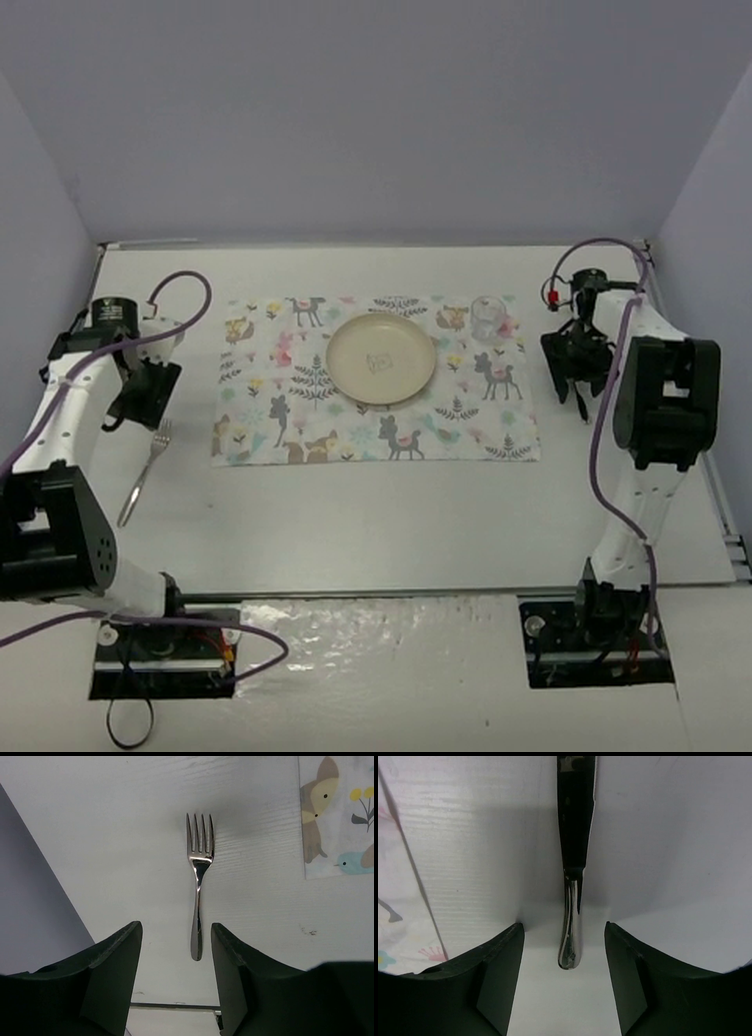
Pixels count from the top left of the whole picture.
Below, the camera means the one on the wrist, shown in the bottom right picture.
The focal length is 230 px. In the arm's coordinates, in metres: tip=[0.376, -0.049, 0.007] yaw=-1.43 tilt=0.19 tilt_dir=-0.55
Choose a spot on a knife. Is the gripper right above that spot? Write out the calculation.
Knife: at (574, 873)
Where the gripper would land: (562, 927)
Gap right in the image ~ 0.007 m
Gap up in the image ~ 0.042 m
Image right, in the arm's axes = (cos(yaw), sin(yaw)) = (cos(-1.43), sin(-1.43)) = (0.140, -0.990)
Image up, in the arm's axes = (-sin(yaw), cos(yaw)) = (0.990, 0.140)
Move = gap right * image right + gap up * image up = 0.007 * (0.140, -0.990) + 0.042 * (0.990, 0.140) = (0.043, -0.001) m
New position = tip + move = (0.376, -0.049) + (0.043, -0.001) = (0.419, -0.050) m
Length of the move = sqrt(0.043**2 + (-0.001)**2) = 0.043 m
Lined up (within 0.02 m)? 0.043 >= 0.02, so no
